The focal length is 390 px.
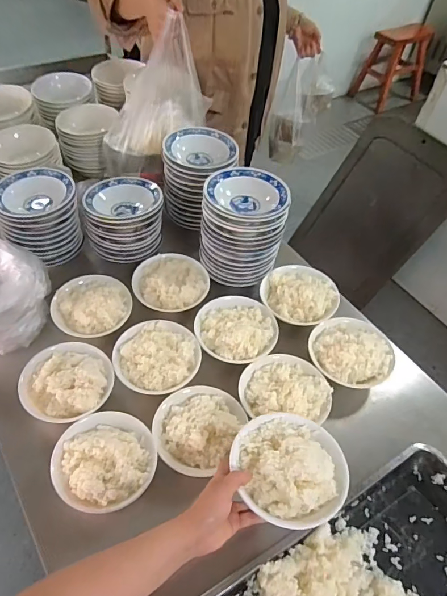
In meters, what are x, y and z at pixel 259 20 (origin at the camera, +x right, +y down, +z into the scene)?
(0.096, -0.784, 1.308)

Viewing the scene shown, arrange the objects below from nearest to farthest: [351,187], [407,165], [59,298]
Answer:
[59,298]
[407,165]
[351,187]

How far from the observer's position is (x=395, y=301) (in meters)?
2.23

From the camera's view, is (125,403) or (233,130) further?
(233,130)

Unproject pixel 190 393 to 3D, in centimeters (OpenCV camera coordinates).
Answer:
(-6.4, 18.5, 71.6)

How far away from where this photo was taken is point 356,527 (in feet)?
2.03

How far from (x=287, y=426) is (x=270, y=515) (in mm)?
138

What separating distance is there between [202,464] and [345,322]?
0.42 m

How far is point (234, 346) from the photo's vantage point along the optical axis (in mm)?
791

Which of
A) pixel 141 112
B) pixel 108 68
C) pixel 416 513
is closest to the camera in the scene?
pixel 416 513

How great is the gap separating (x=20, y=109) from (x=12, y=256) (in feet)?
2.08

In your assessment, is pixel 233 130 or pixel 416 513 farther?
pixel 233 130

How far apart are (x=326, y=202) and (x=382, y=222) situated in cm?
33.6

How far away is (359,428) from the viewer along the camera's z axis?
778 millimetres

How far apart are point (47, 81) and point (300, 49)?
36.02 inches

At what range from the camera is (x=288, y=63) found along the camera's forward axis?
5.475 ft

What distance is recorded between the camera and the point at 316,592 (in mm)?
519

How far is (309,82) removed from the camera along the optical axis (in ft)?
5.57

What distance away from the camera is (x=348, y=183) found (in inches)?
82.46

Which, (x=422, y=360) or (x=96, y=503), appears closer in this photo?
(x=96, y=503)

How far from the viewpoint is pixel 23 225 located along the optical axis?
2.940 feet

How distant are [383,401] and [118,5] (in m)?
1.09

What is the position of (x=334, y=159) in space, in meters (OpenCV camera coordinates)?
(0.688, -0.830, 2.729)
